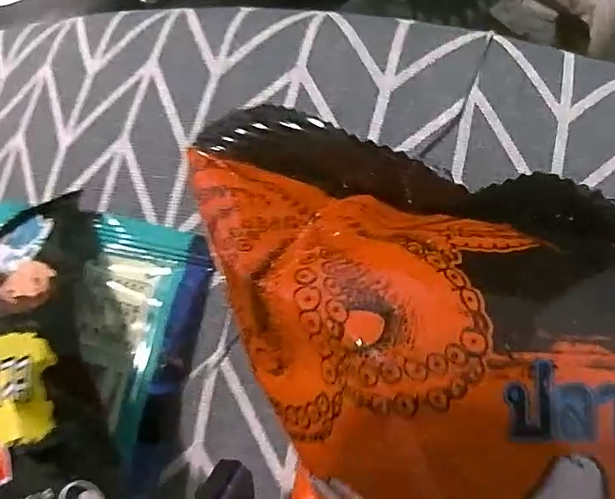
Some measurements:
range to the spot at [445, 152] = 15 cm.
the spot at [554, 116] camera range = 14 cm.
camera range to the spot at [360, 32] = 16 cm.
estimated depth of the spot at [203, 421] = 15 cm.
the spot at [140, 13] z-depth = 18 cm.
